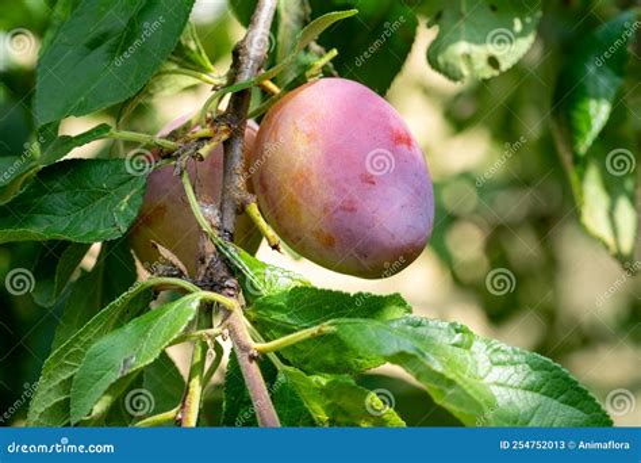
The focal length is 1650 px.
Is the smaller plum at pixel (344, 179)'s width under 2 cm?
no
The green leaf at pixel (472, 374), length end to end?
around 7.3 cm
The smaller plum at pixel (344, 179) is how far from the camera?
around 41.2 cm
